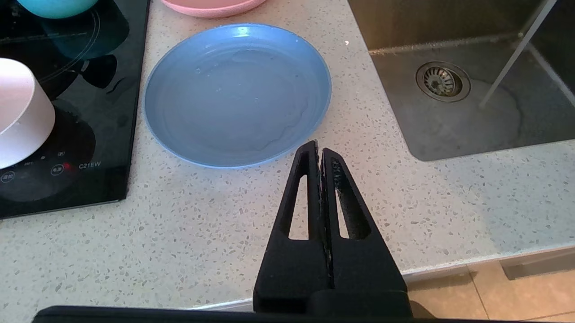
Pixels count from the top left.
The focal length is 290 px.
The blue plate at column 238, row 92 measures 8 in across.
The estimated depth of the round drain at column 442, row 79 from the camera is 26 in.
The distance of the round drain at column 442, row 79 from the blue plate at column 238, row 92 is about 20 in.
Looking through the camera, the blue plate at column 238, row 92 is about 14 in away.
